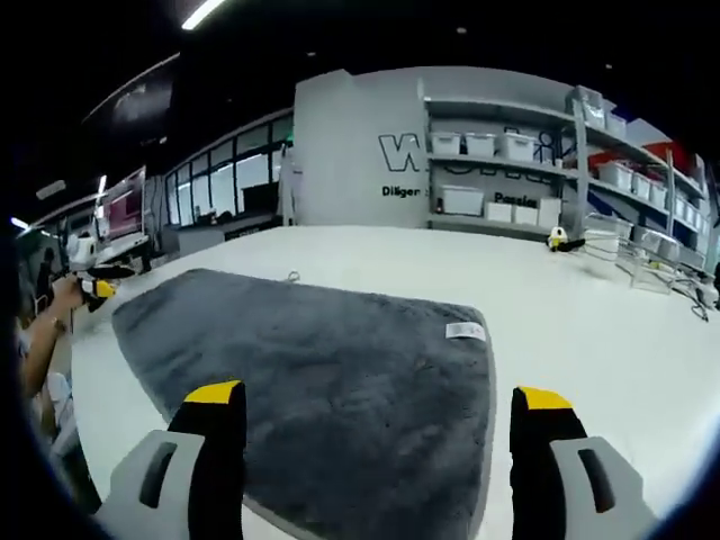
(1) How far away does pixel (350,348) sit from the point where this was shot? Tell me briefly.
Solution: Seen from the camera, pixel (350,348) lies at a depth of 26 cm.
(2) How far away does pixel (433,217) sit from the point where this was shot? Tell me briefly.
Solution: Seen from the camera, pixel (433,217) lies at a depth of 212 cm.
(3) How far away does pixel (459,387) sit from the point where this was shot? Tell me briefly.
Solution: Seen from the camera, pixel (459,387) lies at a depth of 19 cm.
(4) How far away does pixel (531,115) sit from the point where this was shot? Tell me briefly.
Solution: Seen from the camera, pixel (531,115) lies at a depth of 145 cm.
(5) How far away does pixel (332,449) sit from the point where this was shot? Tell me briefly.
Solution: Seen from the camera, pixel (332,449) lies at a depth of 14 cm.
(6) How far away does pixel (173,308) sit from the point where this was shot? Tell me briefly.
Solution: Seen from the camera, pixel (173,308) lies at a depth of 33 cm.
